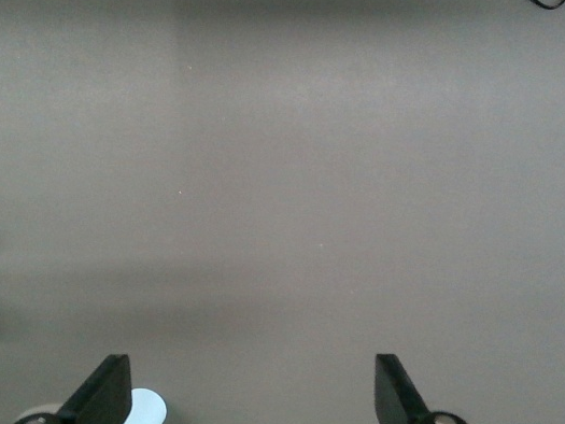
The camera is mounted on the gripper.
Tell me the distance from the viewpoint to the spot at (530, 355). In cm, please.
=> 64.8 cm
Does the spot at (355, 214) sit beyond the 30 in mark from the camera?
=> No
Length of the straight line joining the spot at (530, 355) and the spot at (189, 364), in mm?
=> 530 mm
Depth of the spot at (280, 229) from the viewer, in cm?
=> 60.5 cm
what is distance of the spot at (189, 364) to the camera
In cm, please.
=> 63.7 cm
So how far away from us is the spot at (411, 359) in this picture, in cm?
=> 64.4 cm
